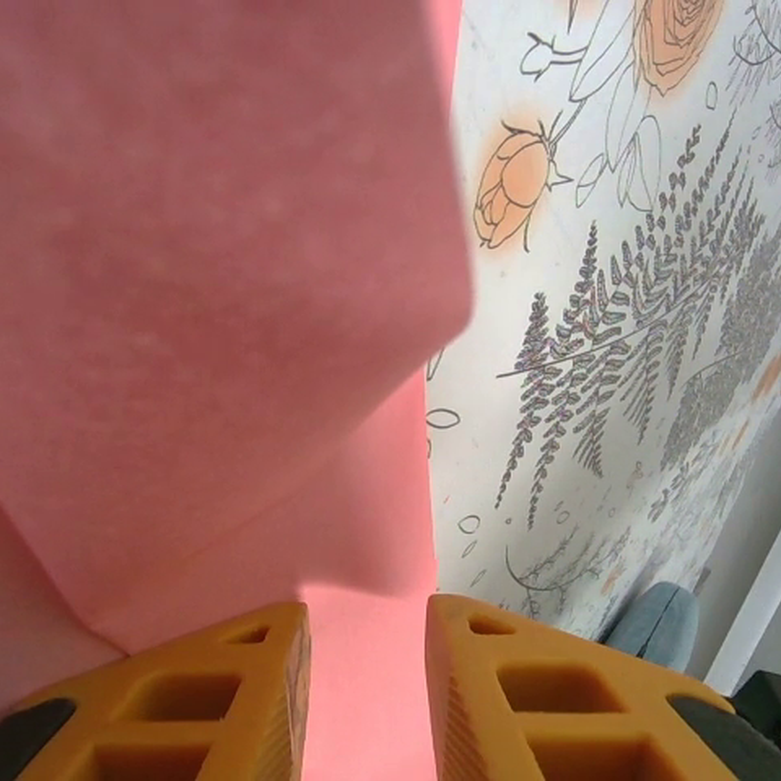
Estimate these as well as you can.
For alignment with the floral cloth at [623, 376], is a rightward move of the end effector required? yes
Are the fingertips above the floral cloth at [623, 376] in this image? no
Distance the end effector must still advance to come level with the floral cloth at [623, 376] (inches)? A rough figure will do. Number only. 3
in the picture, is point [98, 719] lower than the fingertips yes
